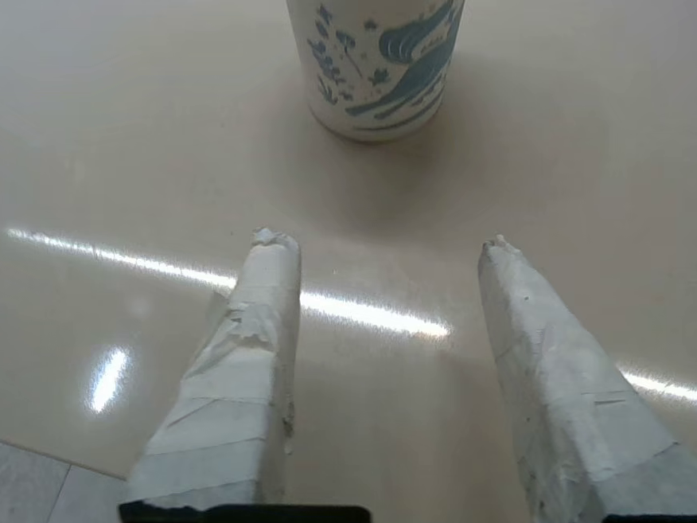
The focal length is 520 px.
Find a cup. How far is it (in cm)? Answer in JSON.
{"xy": [377, 72], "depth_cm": 16.3}
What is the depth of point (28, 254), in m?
0.190
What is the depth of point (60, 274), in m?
0.186
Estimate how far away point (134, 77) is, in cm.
22.1
